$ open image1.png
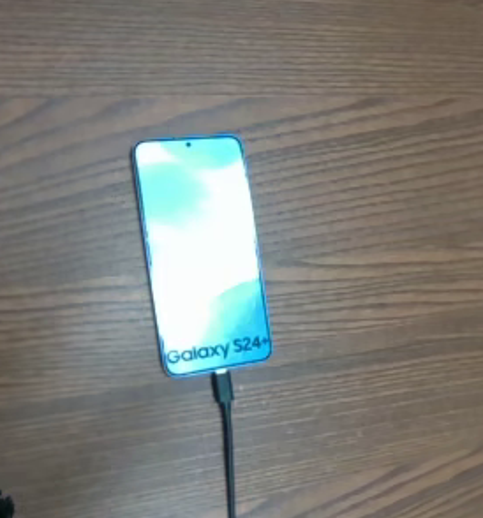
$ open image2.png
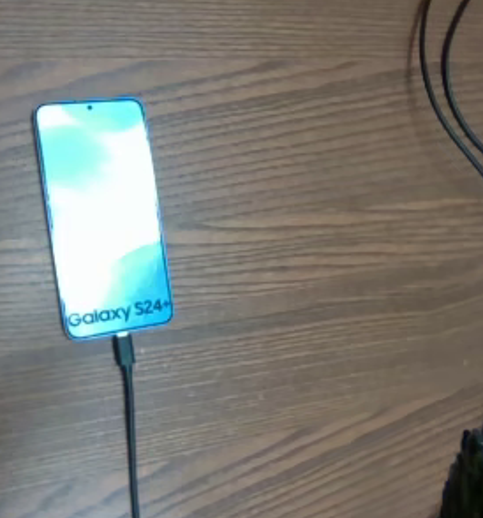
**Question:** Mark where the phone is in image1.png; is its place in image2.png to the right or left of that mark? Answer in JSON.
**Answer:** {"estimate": "left"}

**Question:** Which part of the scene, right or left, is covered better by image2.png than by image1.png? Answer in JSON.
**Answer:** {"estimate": "right"}

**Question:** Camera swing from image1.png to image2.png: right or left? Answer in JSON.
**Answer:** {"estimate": "right"}

